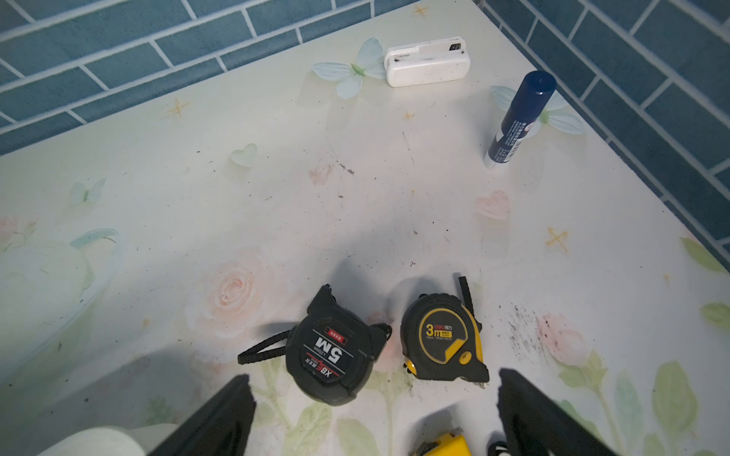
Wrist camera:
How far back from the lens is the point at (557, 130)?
12.0 inches.

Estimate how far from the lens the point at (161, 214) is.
11.8 inches.

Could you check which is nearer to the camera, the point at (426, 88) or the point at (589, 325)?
The point at (589, 325).

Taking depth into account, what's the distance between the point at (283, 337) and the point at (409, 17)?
18.0 inches.

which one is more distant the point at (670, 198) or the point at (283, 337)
The point at (670, 198).

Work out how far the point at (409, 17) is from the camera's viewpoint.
15.6 inches.

